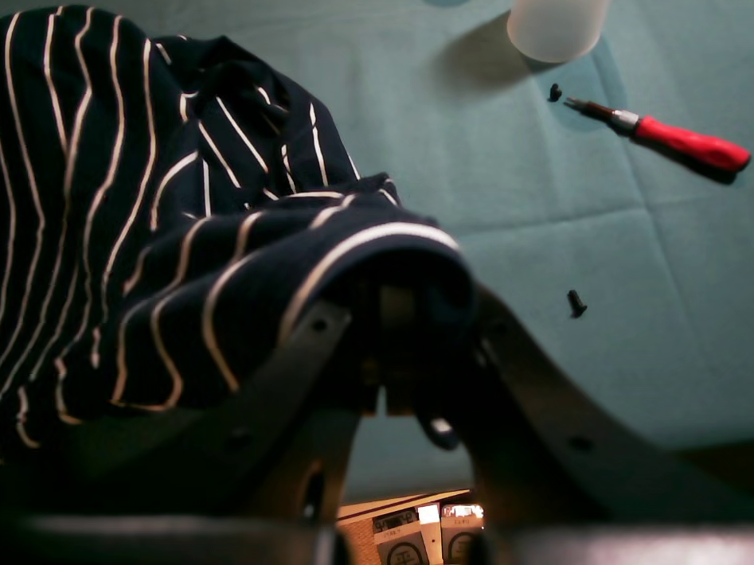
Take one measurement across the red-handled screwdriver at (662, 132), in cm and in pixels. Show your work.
Real size ≈ 14.2 cm
Edges: (571, 98), (747, 164)
Size in the image = √((747 - 571)² + (164 - 98)²) = 188 px
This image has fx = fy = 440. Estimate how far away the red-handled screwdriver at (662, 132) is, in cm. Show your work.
Distance from the camera = focal length · real size / size in the image = 440 · 14.2 / 188 = 33.2 cm
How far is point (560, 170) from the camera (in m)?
0.349
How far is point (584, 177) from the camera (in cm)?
34.6
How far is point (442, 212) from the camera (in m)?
0.340
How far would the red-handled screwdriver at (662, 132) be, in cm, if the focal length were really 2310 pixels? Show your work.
Distance from the camera = focal length · real size / size in the image = 2310 · 14.2 / 188 = 174.5 cm
